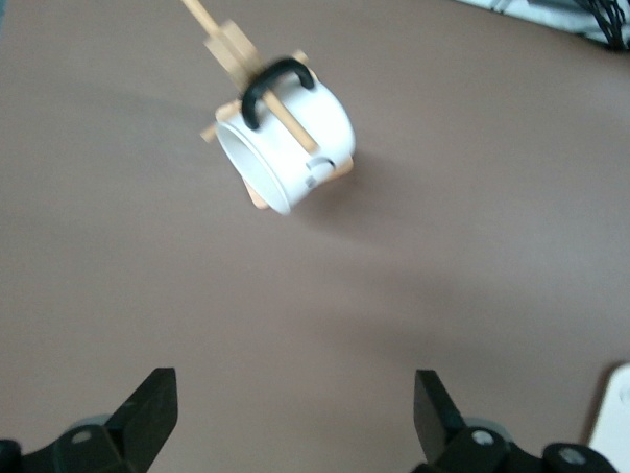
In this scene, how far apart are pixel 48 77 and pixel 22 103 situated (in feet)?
0.187

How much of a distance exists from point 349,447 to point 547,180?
1.667ft

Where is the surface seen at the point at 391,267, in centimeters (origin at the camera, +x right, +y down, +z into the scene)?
(11.6, 4.7, 61.2)

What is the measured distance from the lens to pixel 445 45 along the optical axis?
59.4 centimetres

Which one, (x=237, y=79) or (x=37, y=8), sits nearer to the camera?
(x=237, y=79)

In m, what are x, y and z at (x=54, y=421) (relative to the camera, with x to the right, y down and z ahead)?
(-0.413, 0.293, 0.641)

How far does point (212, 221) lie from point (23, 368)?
38.2 cm

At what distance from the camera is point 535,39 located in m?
0.588

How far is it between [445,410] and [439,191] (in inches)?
20.57

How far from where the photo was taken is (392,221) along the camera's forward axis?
0.609 m

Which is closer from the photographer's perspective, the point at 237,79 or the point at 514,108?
the point at 237,79

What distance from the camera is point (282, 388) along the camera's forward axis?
62.6 centimetres

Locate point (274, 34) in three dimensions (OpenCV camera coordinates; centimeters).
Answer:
(-6.0, -30.1, 60.3)

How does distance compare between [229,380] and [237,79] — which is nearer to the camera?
[237,79]

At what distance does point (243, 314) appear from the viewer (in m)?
0.623

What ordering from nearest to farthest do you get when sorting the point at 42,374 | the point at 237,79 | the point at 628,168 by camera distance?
the point at 237,79, the point at 628,168, the point at 42,374

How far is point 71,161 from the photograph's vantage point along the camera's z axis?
24.53 inches

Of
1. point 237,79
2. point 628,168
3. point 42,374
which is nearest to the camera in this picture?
point 237,79

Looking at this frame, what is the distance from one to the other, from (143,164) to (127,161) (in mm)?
25

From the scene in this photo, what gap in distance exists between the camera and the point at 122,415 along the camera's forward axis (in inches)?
4.63

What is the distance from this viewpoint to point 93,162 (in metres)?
0.622

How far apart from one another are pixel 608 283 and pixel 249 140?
0.592 metres

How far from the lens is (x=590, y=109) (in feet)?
1.934
